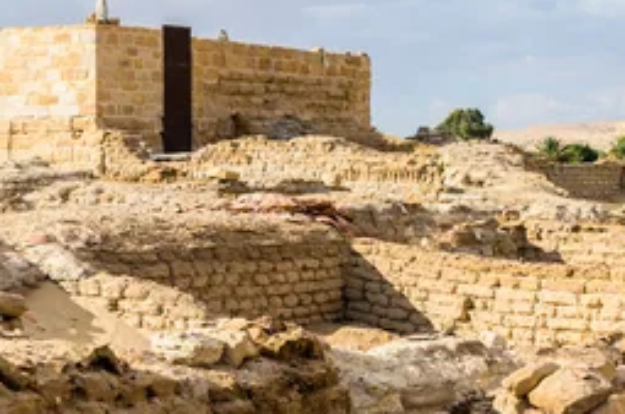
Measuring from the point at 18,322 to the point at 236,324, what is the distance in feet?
4.49

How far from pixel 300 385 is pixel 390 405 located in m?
0.78

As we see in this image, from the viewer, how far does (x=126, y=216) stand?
10.4 m

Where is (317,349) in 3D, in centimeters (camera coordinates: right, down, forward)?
(2, 76, 669)

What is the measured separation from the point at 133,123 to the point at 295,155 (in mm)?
2923

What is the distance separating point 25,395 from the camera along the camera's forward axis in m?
4.71

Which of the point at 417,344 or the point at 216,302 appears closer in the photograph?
the point at 417,344

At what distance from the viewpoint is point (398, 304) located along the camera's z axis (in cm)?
1082

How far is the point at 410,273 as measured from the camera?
35.2 ft

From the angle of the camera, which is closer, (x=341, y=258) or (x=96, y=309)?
(x=96, y=309)

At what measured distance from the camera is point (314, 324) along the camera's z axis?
11.0 meters

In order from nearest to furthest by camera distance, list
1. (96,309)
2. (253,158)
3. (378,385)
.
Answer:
(378,385)
(96,309)
(253,158)

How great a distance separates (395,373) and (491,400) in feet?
1.92

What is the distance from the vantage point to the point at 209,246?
33.5 feet

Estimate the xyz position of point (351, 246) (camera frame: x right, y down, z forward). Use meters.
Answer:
(0.36, 0.36, 11.42)

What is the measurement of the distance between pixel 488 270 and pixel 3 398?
6.13m

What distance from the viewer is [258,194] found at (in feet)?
44.3

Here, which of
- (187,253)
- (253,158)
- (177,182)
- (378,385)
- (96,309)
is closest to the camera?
(378,385)

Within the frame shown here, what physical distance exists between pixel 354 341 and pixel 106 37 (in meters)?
11.1

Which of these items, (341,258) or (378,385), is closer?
(378,385)

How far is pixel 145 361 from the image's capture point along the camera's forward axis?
20.2ft

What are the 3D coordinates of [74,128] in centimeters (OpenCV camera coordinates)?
(-376, -124, 1924)

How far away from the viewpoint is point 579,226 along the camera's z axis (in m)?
13.5
